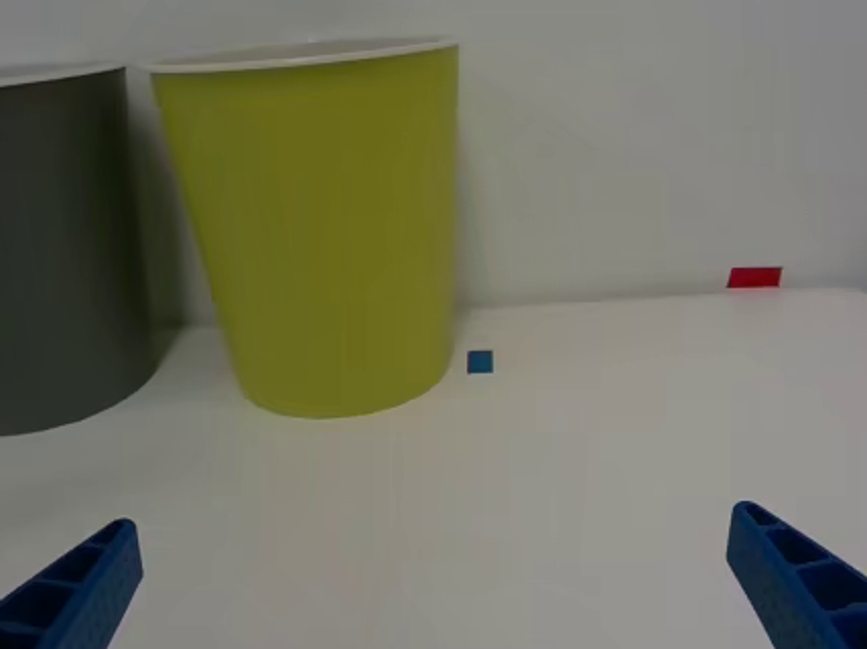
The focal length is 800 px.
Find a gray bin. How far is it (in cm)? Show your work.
Position in the image: (47, 276)
Edges: (52, 69), (52, 424)
Size in pixels = 424 - 69 = 355 px
Actual size ~ 23.3 cm
Distance from the camera = focal length * actual size / size in pixels = 800 * 23.3 / 355 = 52.5 cm
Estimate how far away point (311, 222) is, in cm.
46.5
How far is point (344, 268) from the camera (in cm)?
48.2
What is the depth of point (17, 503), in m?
0.46
